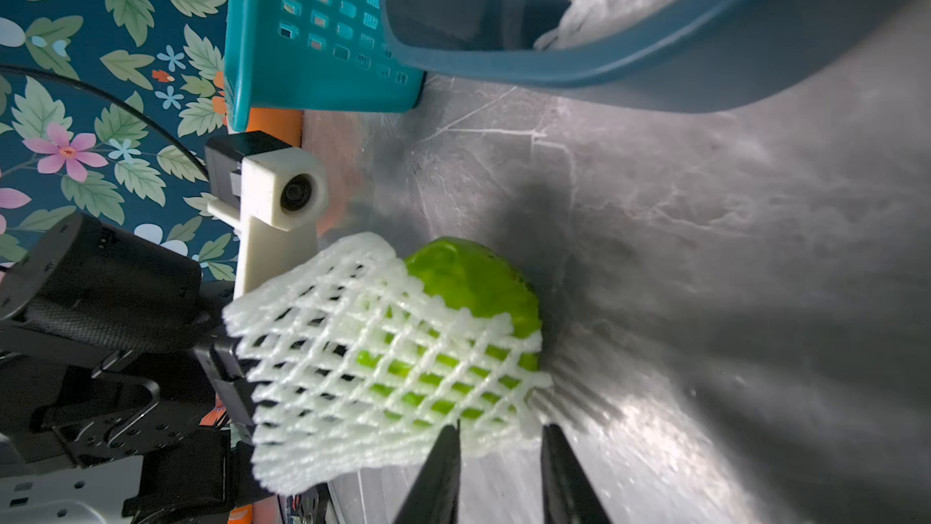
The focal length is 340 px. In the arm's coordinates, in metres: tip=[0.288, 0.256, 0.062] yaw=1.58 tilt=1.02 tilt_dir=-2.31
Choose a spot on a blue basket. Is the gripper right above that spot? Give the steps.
Blue basket: at (308, 56)
Spot straight below the gripper: (601, 409)
Offset right in the picture ≈ -0.116 m
Offset up in the picture ≈ 0.159 m
Picture right, in the arm's axes = (cos(yaw), sin(yaw)) = (cos(1.58), sin(1.58)) = (-0.009, 1.000)
Picture up, in the arm's axes = (-sin(yaw), cos(yaw)) = (-1.000, -0.009)
Move = offset right * picture right + offset up * picture up = -0.116 * (-0.009, 1.000) + 0.159 * (-1.000, -0.009) = (-0.158, -0.117) m
Goal = tip + move = (0.288, 0.256) + (-0.158, -0.117) = (0.130, 0.139) m
Length of the move = sqrt((-0.158)^2 + (-0.117)^2) = 0.197 m
Lined up (within 0.02 m)? 0.197 >= 0.02, so no
